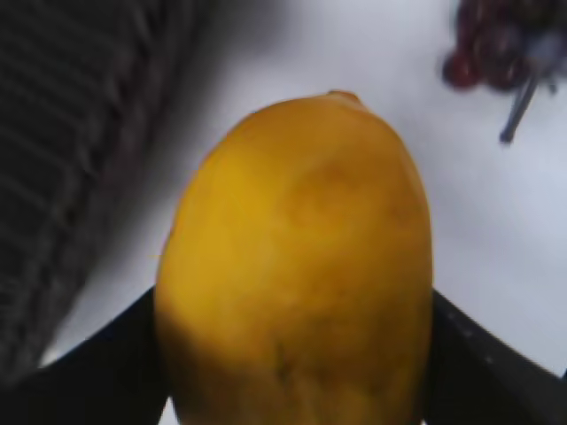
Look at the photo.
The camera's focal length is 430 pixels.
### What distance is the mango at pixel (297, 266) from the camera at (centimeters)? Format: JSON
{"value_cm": 7.6}

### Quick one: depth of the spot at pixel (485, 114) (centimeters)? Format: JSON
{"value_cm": 20.8}

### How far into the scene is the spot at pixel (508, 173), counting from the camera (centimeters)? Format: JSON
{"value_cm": 21.1}

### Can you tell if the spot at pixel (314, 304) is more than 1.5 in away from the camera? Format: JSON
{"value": true}

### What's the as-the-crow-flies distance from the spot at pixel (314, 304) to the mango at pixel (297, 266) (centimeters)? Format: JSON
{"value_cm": 0.7}

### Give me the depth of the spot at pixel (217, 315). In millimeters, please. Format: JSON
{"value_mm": 81}

